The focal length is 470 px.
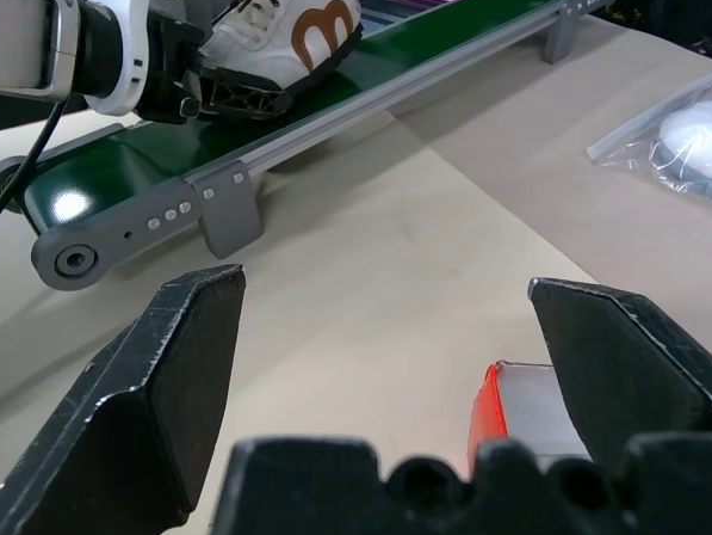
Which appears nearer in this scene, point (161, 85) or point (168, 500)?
point (168, 500)

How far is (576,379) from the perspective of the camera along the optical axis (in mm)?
86

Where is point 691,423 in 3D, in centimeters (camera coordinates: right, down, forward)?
(4.3, 2.0, 6.1)

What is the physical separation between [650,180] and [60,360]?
44.1 cm

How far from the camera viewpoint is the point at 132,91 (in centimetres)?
23.4

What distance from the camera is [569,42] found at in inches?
18.09

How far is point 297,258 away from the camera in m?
0.331

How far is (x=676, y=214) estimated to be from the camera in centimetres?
34.6

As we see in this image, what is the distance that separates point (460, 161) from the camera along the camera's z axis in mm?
401

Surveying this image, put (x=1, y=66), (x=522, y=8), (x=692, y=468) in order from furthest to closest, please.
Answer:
(x=522, y=8) > (x=1, y=66) > (x=692, y=468)

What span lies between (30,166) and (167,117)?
3.69 inches

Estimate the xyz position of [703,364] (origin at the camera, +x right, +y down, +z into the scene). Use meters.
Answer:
(0.047, 0.013, 0.063)

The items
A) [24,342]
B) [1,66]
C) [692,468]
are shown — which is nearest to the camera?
[692,468]

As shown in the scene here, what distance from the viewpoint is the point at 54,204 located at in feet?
0.843

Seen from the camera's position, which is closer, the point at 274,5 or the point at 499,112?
the point at 274,5

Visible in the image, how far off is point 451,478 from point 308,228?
0.307 meters

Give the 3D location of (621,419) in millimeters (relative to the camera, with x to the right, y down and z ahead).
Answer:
(41, 24, 73)

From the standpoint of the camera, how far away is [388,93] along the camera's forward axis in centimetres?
33.1

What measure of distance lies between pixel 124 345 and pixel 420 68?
323 mm

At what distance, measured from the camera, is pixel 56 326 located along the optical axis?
294 millimetres

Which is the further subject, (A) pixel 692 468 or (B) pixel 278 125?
(B) pixel 278 125

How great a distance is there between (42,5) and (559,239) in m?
0.331

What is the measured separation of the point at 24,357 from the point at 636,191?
44.2cm
